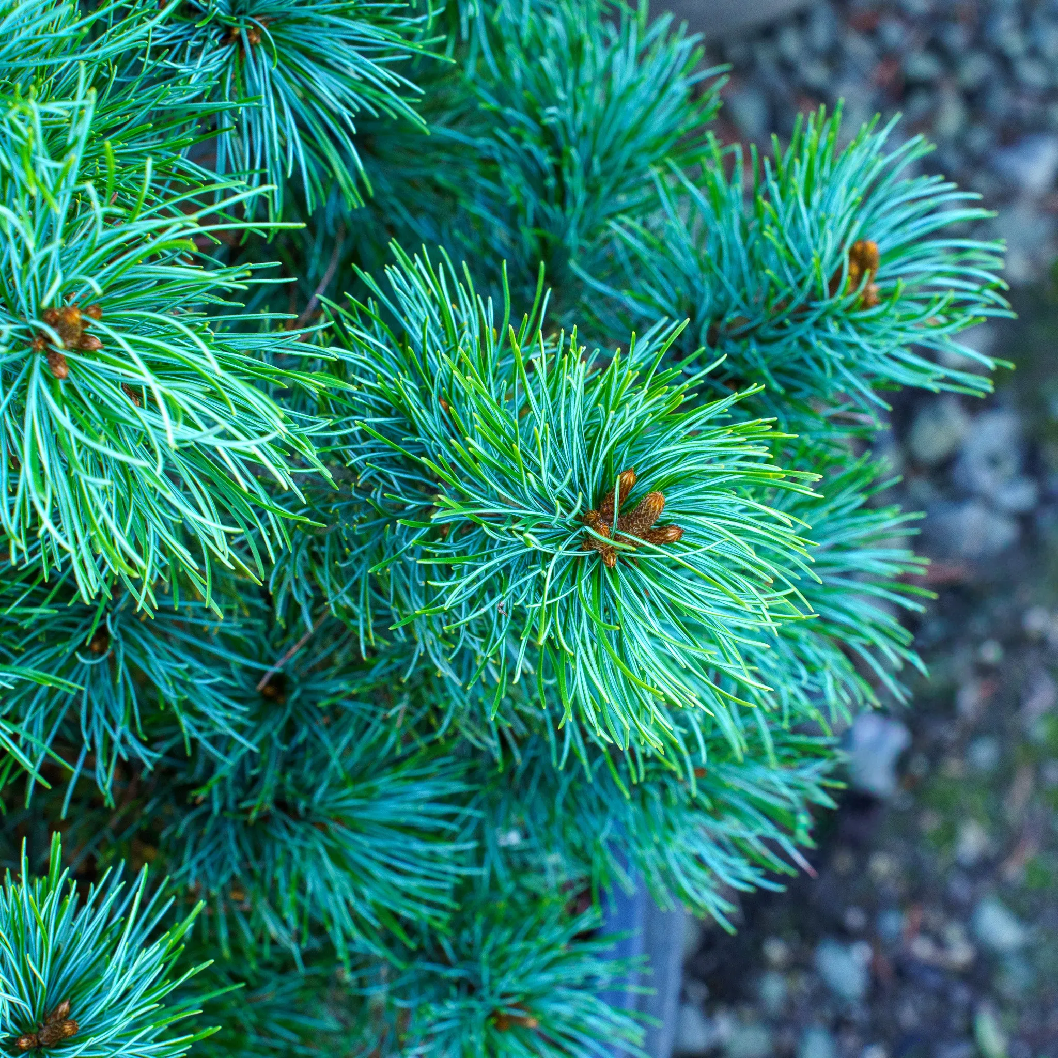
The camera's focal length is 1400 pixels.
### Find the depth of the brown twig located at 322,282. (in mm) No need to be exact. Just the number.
463

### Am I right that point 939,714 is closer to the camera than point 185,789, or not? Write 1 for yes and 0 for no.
0

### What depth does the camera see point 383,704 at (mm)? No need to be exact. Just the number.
450

